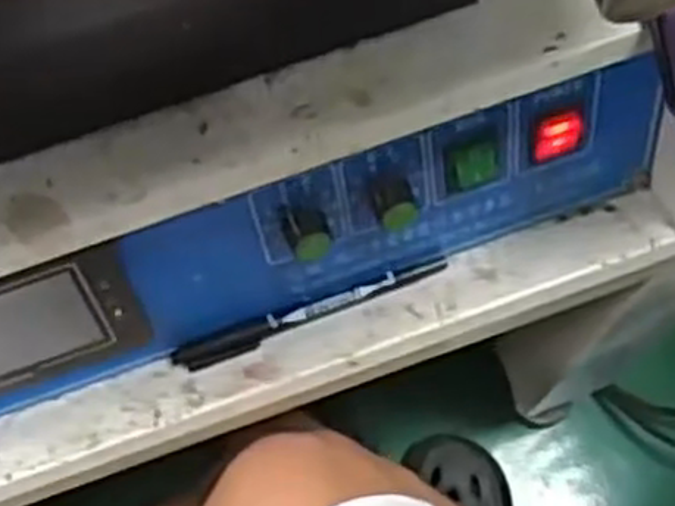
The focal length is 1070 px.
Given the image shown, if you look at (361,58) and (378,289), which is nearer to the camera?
(361,58)

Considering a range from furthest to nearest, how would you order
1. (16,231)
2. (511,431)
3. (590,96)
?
(511,431) → (590,96) → (16,231)

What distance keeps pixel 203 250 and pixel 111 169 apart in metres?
0.09

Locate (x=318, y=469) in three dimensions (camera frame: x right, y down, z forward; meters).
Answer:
(-0.009, 0.105, 0.509)

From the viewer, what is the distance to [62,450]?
49.0cm

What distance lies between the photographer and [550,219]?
20.93 inches

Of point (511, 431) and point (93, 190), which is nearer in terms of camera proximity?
point (93, 190)

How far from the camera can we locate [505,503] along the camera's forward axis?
1.00 meters

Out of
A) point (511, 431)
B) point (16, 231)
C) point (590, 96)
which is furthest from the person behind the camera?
point (511, 431)

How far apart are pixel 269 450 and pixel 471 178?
16.5 centimetres

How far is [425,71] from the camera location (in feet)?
1.29

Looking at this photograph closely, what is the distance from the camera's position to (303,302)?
0.51 m

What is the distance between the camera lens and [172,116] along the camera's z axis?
1.266ft

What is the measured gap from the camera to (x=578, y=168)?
1.667ft

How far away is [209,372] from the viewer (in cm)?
50.5

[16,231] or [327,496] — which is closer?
[16,231]

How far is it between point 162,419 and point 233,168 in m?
0.16

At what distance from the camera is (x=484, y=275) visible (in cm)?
51.9

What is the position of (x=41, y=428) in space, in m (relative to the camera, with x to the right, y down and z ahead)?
(-0.140, 0.083, 0.497)

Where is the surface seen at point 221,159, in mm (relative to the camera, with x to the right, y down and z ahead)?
(-42, -33, 381)

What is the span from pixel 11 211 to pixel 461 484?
68.0 cm

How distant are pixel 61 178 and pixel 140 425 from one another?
0.16 metres

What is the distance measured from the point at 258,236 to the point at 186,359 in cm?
7.9
